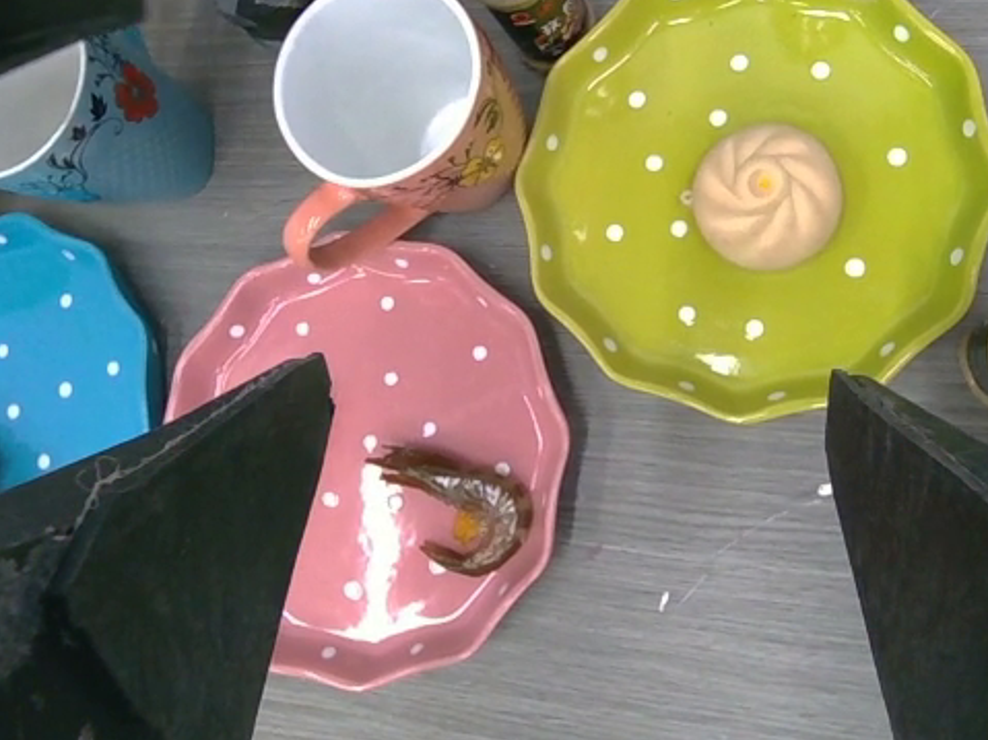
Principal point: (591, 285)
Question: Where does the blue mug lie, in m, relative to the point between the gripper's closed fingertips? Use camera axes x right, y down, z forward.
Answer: (-0.203, -0.080, 0.207)

